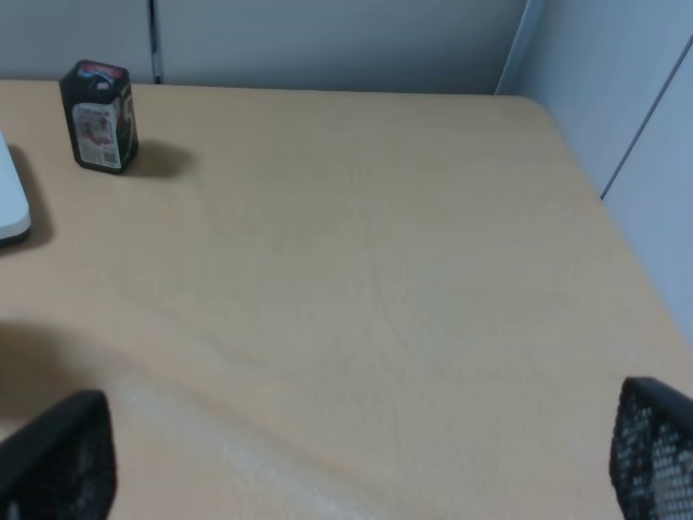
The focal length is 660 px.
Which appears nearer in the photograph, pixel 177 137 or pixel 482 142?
pixel 177 137

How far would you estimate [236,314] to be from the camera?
18.83 inches

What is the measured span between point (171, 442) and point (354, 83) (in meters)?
0.517

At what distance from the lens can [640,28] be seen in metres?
0.604

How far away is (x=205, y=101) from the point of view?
0.656 m

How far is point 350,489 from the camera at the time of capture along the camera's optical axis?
40.1cm

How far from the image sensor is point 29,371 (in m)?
0.419

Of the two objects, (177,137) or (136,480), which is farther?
(177,137)

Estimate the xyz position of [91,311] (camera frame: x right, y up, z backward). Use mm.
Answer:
(-177, -35, -457)

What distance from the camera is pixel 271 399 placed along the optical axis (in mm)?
435

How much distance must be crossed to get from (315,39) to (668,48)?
14.18 inches

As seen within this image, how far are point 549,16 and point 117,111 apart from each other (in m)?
0.507

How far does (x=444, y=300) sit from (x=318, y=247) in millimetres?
110

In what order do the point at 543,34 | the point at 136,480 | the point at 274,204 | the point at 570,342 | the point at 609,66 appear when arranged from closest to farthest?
the point at 136,480, the point at 570,342, the point at 274,204, the point at 609,66, the point at 543,34

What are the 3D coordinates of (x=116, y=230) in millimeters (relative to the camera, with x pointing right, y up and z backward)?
(-181, 24, -516)

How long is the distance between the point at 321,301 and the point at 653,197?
313 mm

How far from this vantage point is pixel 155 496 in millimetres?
379

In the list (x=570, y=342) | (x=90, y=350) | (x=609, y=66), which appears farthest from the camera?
(x=609, y=66)

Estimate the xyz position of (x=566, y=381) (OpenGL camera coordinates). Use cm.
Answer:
(15.9, -8.8, -48.4)

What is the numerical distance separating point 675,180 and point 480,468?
0.306 m

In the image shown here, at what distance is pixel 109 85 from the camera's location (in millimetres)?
506

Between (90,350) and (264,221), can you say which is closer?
(90,350)

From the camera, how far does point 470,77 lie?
32.46 inches
